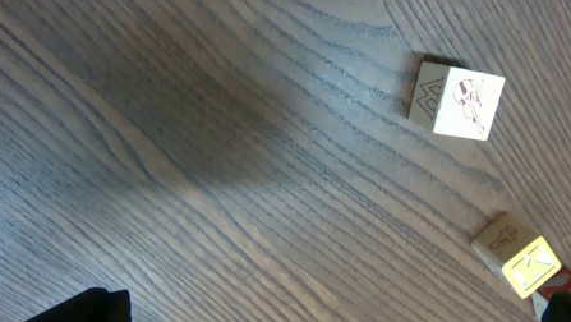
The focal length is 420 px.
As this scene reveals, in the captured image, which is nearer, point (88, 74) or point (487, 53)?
point (88, 74)

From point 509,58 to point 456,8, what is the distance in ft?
0.14

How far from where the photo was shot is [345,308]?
0.25m

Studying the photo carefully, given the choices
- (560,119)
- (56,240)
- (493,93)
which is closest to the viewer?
(493,93)

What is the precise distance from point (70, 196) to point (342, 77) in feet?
0.46

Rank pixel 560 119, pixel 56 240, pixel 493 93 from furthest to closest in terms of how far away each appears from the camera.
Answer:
pixel 560 119, pixel 56 240, pixel 493 93

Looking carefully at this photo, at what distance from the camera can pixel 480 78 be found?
18.4cm

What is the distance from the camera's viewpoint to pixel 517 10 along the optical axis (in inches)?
8.11

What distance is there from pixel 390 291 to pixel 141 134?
167 mm

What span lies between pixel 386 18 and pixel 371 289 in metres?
0.15

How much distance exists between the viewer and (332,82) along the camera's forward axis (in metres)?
0.20

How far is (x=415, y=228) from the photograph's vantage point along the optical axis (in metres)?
0.24

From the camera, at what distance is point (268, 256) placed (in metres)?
0.23

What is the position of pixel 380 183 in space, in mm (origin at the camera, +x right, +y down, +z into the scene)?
(52, 12, 224)

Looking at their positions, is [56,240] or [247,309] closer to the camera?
[56,240]

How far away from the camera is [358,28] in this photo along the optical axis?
0.20 metres

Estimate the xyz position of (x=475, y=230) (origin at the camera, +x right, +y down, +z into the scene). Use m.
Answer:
(0.116, 0.043, 0.244)

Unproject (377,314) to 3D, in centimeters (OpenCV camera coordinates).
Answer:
(5.7, 9.5, 25.2)

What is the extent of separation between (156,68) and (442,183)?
16.1 cm

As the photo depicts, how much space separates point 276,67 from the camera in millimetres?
197

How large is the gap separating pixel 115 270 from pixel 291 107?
0.396 ft

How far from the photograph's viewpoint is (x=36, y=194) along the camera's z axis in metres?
0.20
